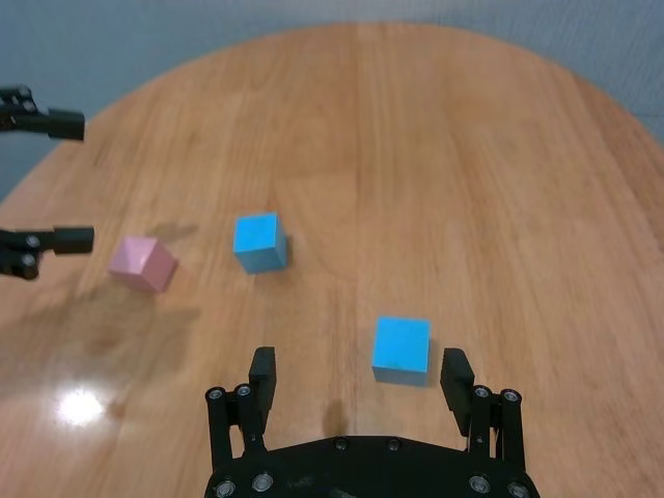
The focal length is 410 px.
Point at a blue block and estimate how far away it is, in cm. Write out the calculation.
Location: (402, 350)
Endpoints: (399, 384), (403, 318)
Size in the image = √((403 - 399)² + (384 - 318)²) = 66 px
True size ≈ 3.9 cm
Distance = focal length · true size / size in the image = 410 · 3.9 / 66 = 24.2 cm
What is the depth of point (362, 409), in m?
0.240
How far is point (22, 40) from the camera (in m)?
0.646
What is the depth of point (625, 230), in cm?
27.2
